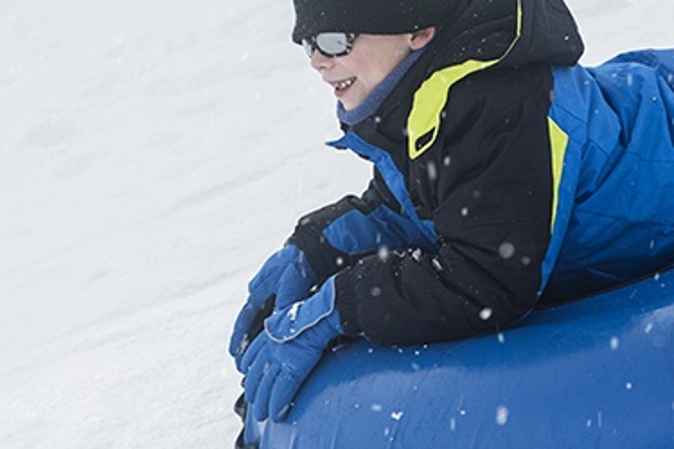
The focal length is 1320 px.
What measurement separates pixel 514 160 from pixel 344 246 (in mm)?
763

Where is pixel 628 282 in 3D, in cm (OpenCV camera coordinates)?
(63, 13, 281)

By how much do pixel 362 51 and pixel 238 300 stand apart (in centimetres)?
211

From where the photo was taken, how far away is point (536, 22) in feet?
8.84

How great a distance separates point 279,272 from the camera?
3.26 metres

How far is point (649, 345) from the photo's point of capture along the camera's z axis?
234cm

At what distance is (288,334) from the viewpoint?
279 centimetres

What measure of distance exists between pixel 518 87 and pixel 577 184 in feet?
0.79

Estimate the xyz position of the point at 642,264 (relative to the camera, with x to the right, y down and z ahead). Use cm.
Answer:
(66, 9, 283)

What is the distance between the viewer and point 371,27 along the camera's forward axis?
278 centimetres

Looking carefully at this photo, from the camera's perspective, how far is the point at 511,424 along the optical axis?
7.75 ft

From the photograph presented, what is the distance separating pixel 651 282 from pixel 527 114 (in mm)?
416

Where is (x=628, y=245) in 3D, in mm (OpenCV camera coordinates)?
(623, 44, 2794)

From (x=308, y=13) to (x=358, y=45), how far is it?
127 mm

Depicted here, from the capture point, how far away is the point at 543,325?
253 centimetres

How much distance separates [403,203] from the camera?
308 cm

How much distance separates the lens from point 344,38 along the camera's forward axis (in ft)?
9.21
